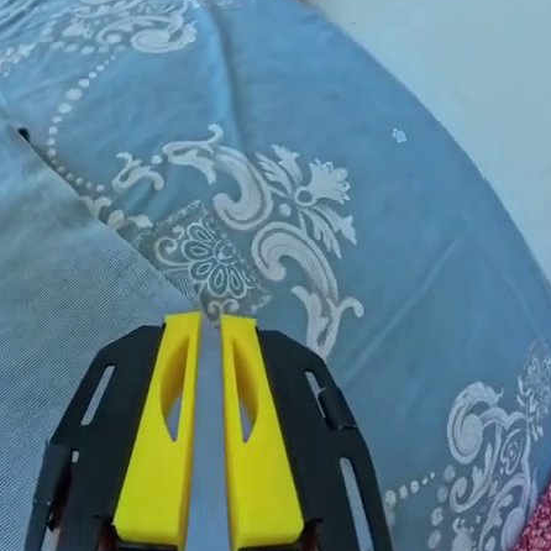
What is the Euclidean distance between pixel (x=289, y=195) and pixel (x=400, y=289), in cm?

17.8

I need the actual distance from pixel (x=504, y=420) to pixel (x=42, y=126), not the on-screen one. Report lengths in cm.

72.3

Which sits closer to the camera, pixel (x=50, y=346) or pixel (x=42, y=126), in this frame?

pixel (x=50, y=346)

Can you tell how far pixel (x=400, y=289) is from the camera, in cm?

42.6

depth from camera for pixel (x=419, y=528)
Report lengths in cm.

31.2

